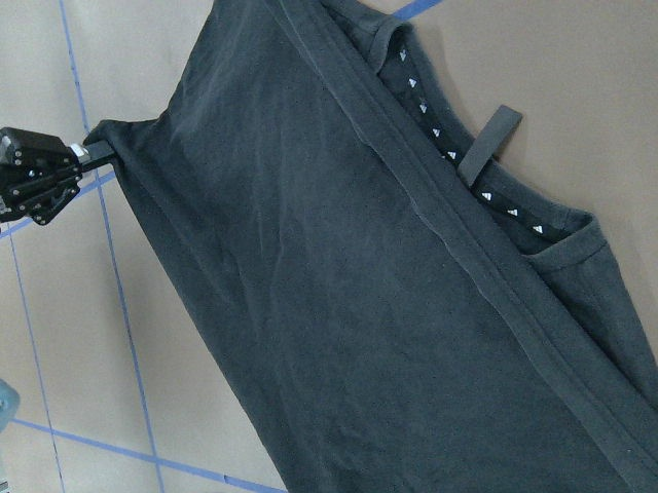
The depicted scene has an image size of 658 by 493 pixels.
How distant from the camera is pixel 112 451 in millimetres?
737

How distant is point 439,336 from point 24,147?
39.8cm

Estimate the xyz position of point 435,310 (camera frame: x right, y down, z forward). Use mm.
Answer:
(75, 47, 337)

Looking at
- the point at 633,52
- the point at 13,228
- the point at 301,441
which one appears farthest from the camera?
the point at 13,228

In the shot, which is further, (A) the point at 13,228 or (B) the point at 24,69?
(A) the point at 13,228

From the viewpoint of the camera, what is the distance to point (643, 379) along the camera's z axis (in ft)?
0.880

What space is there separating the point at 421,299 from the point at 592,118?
158 mm

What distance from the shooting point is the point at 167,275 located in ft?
1.889

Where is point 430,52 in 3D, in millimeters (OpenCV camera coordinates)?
(68, -131, 323)

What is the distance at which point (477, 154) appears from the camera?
30.8 cm

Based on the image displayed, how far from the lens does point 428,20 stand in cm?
32.1

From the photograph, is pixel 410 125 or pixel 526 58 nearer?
pixel 526 58

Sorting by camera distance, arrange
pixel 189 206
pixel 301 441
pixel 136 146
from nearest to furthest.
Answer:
pixel 301 441 → pixel 189 206 → pixel 136 146

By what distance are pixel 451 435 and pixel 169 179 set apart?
0.380 metres

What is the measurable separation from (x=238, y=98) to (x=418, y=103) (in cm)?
19.3

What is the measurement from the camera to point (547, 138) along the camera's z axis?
0.942 ft

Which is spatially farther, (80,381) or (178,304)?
(80,381)

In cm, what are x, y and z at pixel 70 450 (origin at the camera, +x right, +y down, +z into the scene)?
(-46.5, 36.8, 84.8)

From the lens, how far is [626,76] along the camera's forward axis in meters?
0.259

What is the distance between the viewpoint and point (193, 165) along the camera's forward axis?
1.634ft

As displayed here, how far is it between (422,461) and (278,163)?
27.3cm

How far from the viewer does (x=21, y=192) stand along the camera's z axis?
17.59 inches

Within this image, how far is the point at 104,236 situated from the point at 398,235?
48.1cm
